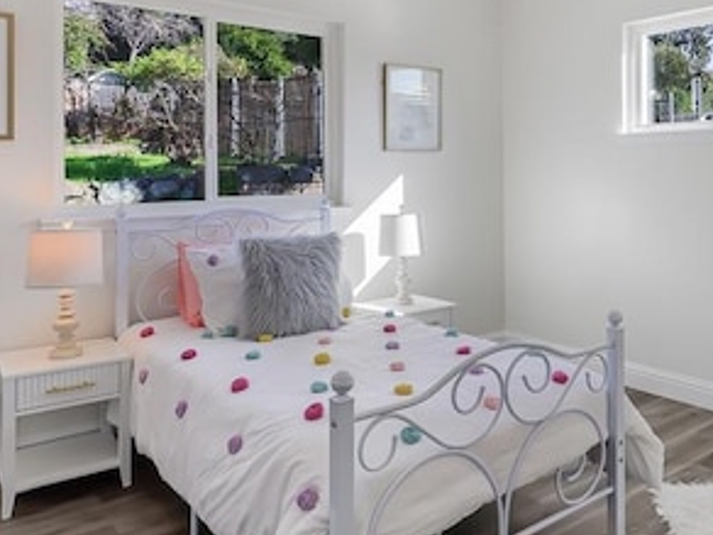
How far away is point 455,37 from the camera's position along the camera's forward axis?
478 cm

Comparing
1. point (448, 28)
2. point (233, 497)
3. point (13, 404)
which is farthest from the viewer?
point (448, 28)

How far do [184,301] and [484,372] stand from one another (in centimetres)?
173

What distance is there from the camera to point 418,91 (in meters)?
4.67

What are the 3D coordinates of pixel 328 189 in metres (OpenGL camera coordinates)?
(-0.15, 0.51, -4.53)

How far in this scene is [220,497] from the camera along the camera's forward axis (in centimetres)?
244

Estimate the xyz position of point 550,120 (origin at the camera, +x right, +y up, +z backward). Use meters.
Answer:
(1.37, 1.03, -4.64)

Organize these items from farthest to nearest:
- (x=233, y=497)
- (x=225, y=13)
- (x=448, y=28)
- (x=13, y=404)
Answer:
(x=448, y=28) > (x=225, y=13) > (x=13, y=404) > (x=233, y=497)

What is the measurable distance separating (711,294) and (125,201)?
3.20m

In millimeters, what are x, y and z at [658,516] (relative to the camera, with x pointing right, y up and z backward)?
(1224, -1003, -2764)

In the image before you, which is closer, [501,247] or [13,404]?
[13,404]

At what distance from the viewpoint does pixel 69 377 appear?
11.1 ft

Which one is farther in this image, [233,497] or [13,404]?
[13,404]

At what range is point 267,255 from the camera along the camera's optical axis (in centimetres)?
354

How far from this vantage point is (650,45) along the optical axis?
3997 millimetres

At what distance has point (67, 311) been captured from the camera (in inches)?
138

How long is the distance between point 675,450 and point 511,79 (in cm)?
285

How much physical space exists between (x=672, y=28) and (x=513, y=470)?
292 centimetres

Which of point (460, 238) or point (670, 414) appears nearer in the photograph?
point (670, 414)

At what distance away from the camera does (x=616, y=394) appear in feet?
8.38

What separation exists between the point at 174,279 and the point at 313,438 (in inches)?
77.8

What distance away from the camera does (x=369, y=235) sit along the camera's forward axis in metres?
4.61

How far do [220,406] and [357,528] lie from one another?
834 millimetres
